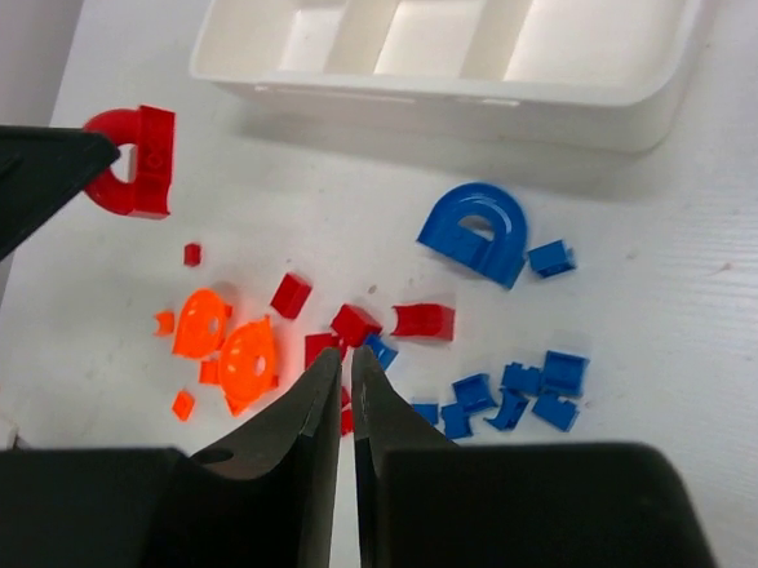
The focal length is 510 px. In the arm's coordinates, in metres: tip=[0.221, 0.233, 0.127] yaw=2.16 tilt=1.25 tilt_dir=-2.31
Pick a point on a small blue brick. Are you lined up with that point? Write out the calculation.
Small blue brick: pixel (550, 261)
Going straight down, the gripper lands at: (488, 386)
Error right in the image ≈ 0.036 m
Error up in the image ≈ 0.048 m
Image right, in the arm's axes = (cos(yaw), sin(yaw)) = (cos(2.16), sin(2.16)) = (-0.556, 0.831)
Image up, in the arm's axes = (-sin(yaw), cos(yaw)) = (-0.831, -0.556)
Move = error right × image right + error up × image up = 0.036 × (-0.556, 0.831) + 0.048 × (-0.831, -0.556) = (-0.060, 0.003) m
New position = tip + move = (0.221, 0.233) + (-0.060, 0.003) = (0.161, 0.236) m
Length of the move = √((-0.060)² + 0.003²) = 0.060 m
Lined up (within 0.02 m)? 0.060 ≥ 0.02, so no
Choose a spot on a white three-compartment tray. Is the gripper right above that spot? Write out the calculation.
White three-compartment tray: pixel (564, 61)
Going straight down, the gripper lands at: (488, 386)
Error right in the image ≈ 0.053 m
Error up in the image ≈ 0.145 m
Image right, in the arm's axes = (cos(yaw), sin(yaw)) = (cos(2.16), sin(2.16)) = (-0.556, 0.831)
Image up, in the arm's axes = (-sin(yaw), cos(yaw)) = (-0.831, -0.556)
Move = error right × image right + error up × image up = 0.053 × (-0.556, 0.831) + 0.145 × (-0.831, -0.556) = (-0.150, -0.037) m
New position = tip + move = (0.221, 0.233) + (-0.150, -0.037) = (0.071, 0.196) m
Length of the move = √((-0.150)² + (-0.037)²) = 0.154 m
Lined up (within 0.02 m)? 0.154 ≥ 0.02, so no
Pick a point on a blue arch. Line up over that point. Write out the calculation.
Blue arch: pixel (496, 258)
Going straight down, the gripper lands at: (488, 386)
Error right in the image ≈ 0.011 m
Error up in the image ≈ 0.056 m
Image right, in the arm's axes = (cos(yaw), sin(yaw)) = (cos(2.16), sin(2.16)) = (-0.556, 0.831)
Image up, in the arm's axes = (-sin(yaw), cos(yaw)) = (-0.831, -0.556)
Move = error right × image right + error up × image up = 0.011 × (-0.556, 0.831) + 0.056 × (-0.831, -0.556) = (-0.053, -0.022) m
New position = tip + move = (0.221, 0.233) + (-0.053, -0.022) = (0.168, 0.211) m
Length of the move = √((-0.053)² + (-0.022)²) = 0.057 m
Lined up to begin with (within 0.02 m)? 0.057 ≥ 0.02, so no
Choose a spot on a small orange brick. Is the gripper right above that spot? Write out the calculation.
Small orange brick: pixel (184, 404)
Going straight down, the gripper lands at: (488, 386)
Error right in the image ≈ -0.227 m
Error up in the image ≈ 0.005 m (measured in the arm's xy plane; from this camera angle, the point appears below the landing spot)
Image right, in the arm's axes = (cos(yaw), sin(yaw)) = (cos(2.16), sin(2.16)) = (-0.556, 0.831)
Image up, in the arm's axes = (-sin(yaw), cos(yaw)) = (-0.831, -0.556)
Move = error right × image right + error up × image up = -0.227 × (-0.556, 0.831) + 0.005 × (-0.831, -0.556) = (0.122, -0.191) m
New position = tip + move = (0.221, 0.233) + (0.122, -0.191) = (0.343, 0.042) m
Length of the move = √(0.122² + (-0.191)²) = 0.227 m
Lined up (within 0.02 m)? 0.227 ≥ 0.02, so no
